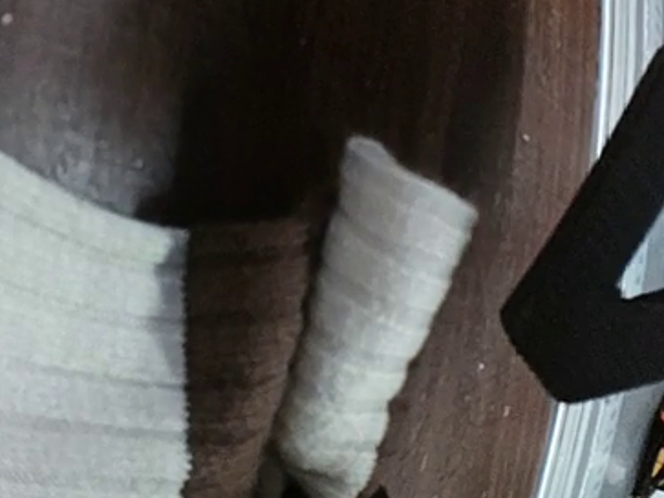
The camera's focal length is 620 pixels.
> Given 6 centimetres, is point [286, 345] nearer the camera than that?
No.
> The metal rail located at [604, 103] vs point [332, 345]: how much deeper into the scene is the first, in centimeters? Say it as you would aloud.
Fifteen centimetres.
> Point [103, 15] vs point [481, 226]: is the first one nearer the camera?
Yes.
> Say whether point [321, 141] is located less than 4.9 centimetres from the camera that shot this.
No.
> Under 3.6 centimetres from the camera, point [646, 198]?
No.
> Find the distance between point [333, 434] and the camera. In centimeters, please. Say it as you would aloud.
Eight centimetres.
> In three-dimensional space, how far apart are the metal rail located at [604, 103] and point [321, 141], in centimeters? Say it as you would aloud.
Eighteen centimetres.
